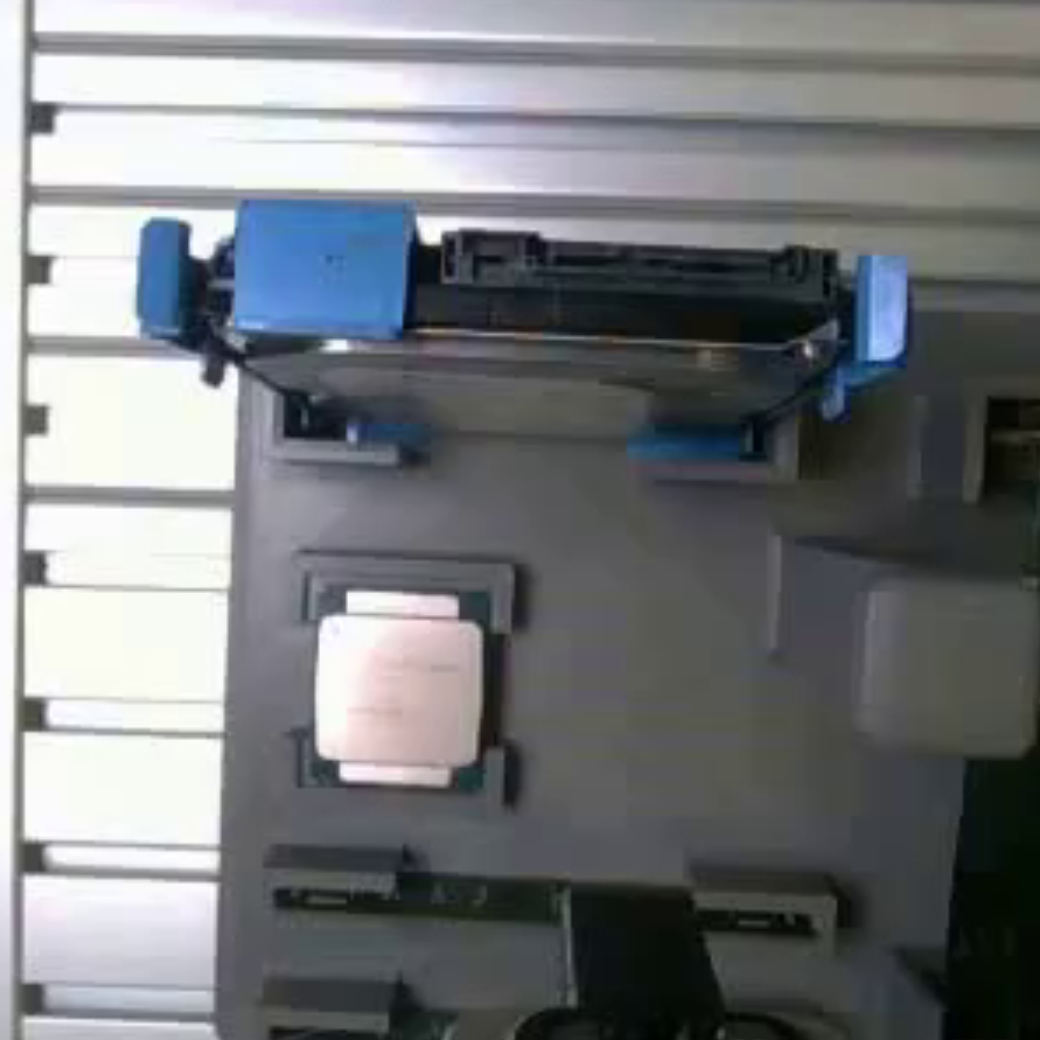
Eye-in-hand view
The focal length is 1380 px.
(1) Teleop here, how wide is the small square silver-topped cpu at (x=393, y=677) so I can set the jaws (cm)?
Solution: around 4.2 cm
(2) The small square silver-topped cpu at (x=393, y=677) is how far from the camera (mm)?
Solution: around 349 mm
